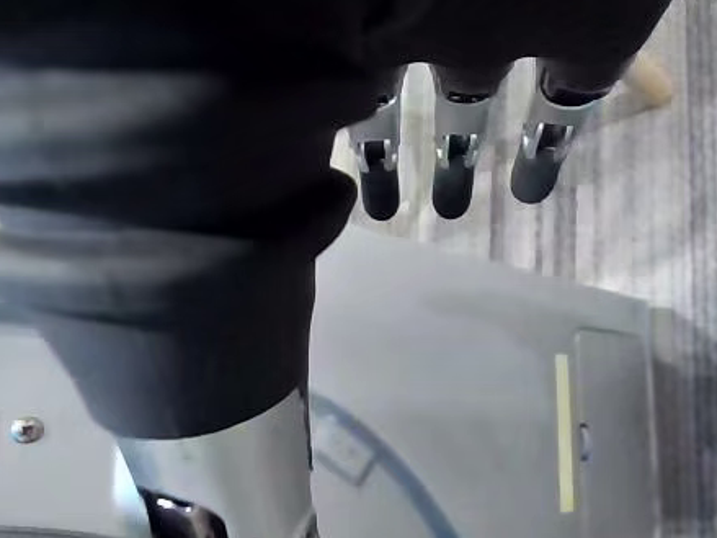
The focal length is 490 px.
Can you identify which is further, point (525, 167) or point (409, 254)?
point (409, 254)

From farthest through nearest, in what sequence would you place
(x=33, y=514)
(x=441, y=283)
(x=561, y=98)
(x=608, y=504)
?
1. (x=608, y=504)
2. (x=441, y=283)
3. (x=33, y=514)
4. (x=561, y=98)

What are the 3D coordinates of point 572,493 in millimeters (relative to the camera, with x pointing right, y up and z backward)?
(132, -137, -282)

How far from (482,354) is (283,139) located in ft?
0.761

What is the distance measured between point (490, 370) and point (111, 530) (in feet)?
0.612

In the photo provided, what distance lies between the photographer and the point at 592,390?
0.312 m

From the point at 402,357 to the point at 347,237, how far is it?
0.061 metres

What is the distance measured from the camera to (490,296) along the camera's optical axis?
0.896 feet

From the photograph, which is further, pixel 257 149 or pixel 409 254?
pixel 409 254

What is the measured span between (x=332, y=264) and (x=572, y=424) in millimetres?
192

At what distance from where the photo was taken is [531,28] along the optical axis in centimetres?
6.9

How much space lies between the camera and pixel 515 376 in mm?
271

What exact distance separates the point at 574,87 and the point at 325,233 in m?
0.078

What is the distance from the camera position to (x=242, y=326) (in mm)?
50

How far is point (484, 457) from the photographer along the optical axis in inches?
9.69

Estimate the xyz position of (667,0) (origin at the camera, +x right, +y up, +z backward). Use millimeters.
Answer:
(46, 40, -75)

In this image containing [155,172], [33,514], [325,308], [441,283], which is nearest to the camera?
[155,172]

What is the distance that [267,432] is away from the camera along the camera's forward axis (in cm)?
5.6

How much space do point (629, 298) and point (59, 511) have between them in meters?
0.370

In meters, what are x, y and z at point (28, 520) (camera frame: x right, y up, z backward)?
(-0.098, -0.075, -0.146)

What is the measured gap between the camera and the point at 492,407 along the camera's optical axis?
0.257 meters

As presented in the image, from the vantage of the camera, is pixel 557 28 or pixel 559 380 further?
pixel 559 380

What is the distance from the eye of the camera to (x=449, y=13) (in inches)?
2.37
